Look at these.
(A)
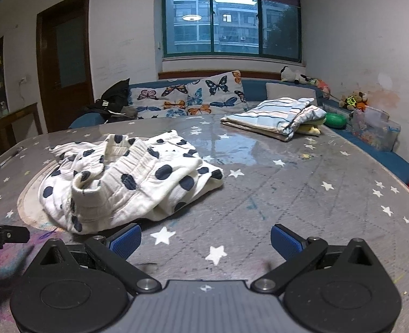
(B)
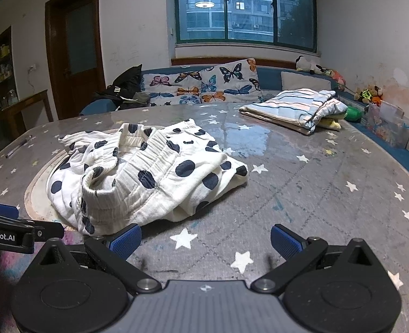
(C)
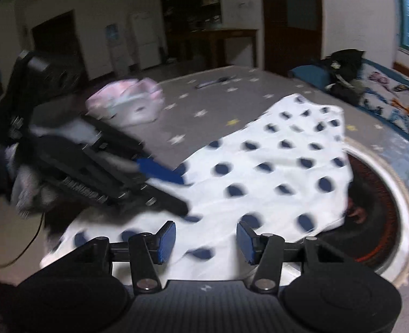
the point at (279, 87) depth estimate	49.9 cm
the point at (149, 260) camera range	7.0 cm
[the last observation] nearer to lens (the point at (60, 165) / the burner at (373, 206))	the point at (60, 165)
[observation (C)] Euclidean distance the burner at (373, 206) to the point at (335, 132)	14.7 cm
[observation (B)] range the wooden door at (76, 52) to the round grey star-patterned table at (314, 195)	293.3 cm
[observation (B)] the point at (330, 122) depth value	41.7 cm
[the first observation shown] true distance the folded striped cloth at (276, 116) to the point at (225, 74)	160.8 cm
